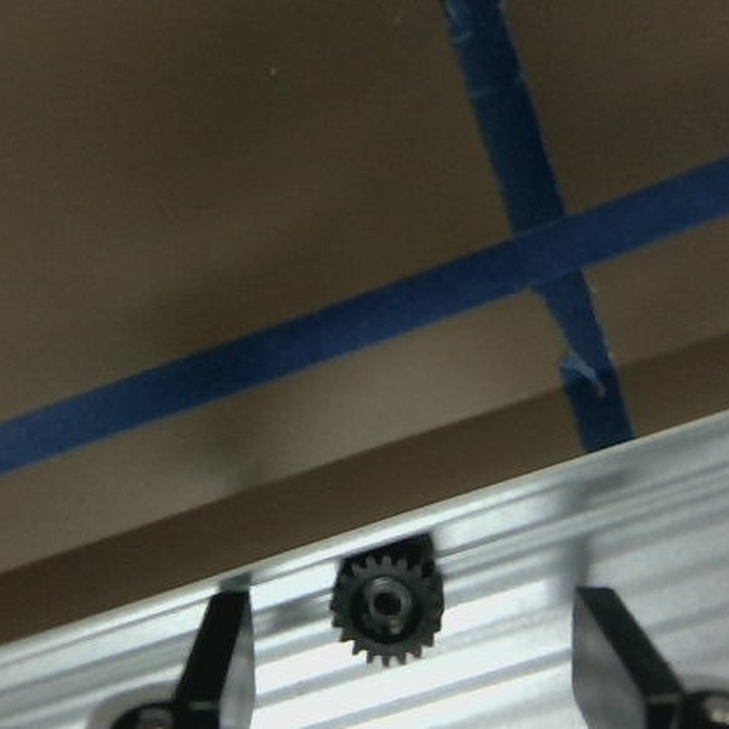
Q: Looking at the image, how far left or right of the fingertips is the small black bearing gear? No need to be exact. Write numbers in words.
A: Left: five millimetres
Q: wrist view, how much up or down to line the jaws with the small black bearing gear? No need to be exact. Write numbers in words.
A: Up: ten millimetres
